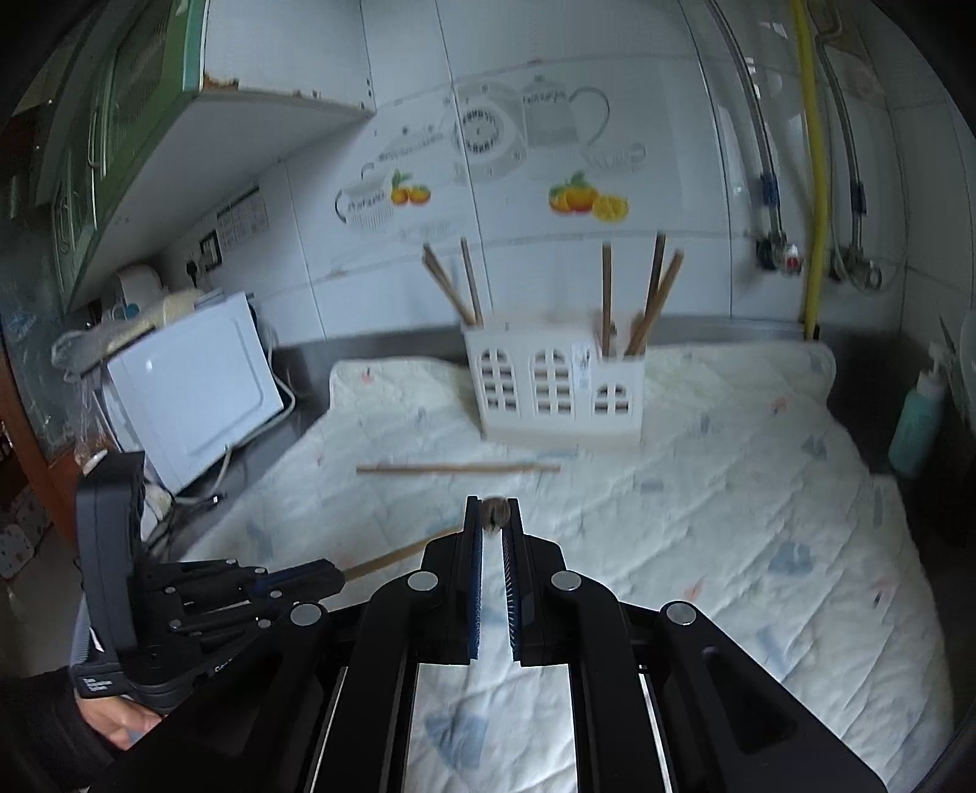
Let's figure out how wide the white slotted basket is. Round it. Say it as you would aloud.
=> nineteen centimetres
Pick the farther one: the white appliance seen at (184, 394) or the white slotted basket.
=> the white appliance
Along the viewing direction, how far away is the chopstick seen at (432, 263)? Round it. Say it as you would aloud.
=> thirty-five centimetres
